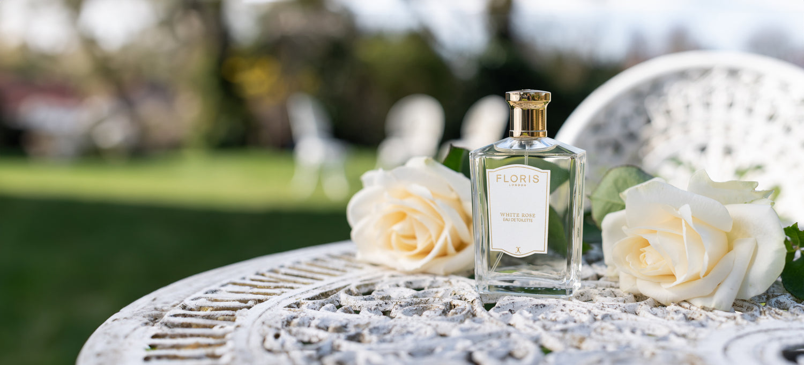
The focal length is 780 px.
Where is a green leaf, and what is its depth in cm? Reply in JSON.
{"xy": [613, 189], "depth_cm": 56.7}
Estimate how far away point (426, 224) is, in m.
0.577
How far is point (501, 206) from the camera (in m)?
0.540
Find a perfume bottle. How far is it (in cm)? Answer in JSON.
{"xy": [527, 207], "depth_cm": 53.4}
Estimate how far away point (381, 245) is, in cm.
60.3
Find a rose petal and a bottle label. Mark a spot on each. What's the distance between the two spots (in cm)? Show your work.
Rose petal: pixel (672, 197), depth ~ 49.1 cm
Bottle label: pixel (519, 210), depth ~ 53.6 cm
Offset across the image ~ 9.1 cm
Depth offset = 53.6 - 49.1 = 4.5 cm
Distance = sqrt(offset across the image**2 + depth offset**2) = sqrt(9.1**2 + 4.5**2) = 10.2 cm
